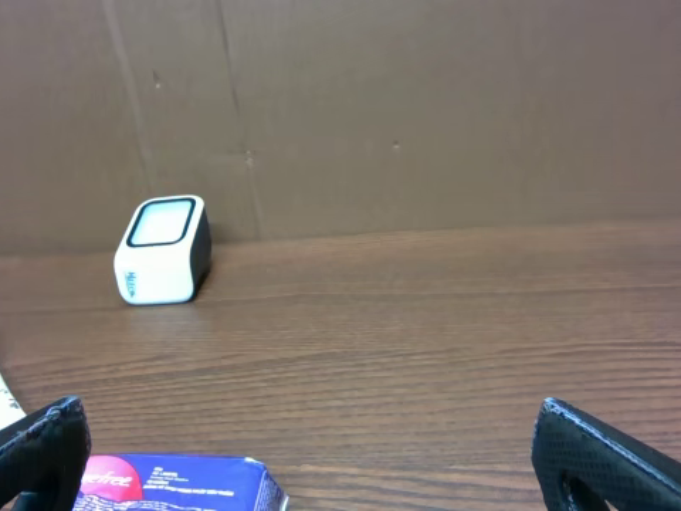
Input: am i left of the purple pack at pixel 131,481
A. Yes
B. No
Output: B
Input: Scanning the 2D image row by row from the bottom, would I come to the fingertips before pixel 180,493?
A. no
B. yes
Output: A
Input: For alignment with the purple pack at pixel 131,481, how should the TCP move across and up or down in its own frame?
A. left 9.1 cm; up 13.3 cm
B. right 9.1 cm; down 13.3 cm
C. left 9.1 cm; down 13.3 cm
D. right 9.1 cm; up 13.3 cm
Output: C
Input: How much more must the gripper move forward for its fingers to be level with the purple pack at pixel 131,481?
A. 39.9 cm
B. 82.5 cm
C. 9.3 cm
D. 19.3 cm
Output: C
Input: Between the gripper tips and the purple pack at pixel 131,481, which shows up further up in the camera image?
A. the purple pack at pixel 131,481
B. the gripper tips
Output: B
